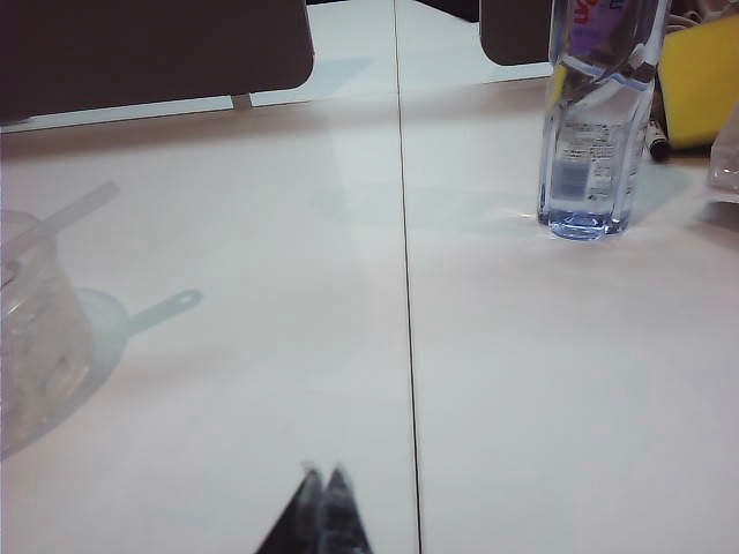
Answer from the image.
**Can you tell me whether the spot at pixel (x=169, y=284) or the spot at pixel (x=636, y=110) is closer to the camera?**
the spot at pixel (x=636, y=110)

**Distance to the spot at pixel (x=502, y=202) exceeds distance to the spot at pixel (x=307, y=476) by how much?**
18.3 centimeters

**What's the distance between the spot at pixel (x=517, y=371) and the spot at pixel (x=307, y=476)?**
12.0 centimeters

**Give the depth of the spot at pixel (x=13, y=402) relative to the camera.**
26.8 centimeters

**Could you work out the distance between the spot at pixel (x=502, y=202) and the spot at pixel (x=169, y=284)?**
26.3 centimeters

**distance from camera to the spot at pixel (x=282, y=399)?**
27.8 centimeters

